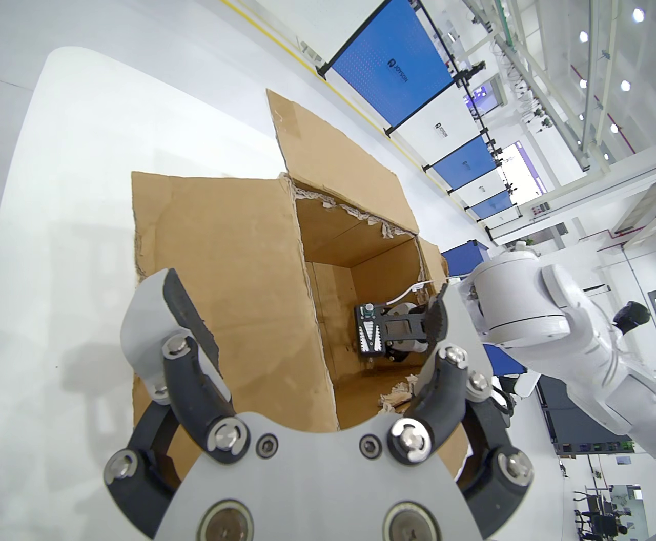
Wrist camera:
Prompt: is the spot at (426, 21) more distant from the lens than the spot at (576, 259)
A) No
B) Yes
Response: A

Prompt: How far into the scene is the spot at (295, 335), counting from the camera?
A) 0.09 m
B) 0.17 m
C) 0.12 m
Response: B

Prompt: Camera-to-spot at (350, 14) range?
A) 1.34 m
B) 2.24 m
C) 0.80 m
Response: B

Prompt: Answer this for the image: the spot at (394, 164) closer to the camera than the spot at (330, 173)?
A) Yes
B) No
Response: B

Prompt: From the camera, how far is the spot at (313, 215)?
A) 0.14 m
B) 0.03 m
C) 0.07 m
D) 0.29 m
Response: D

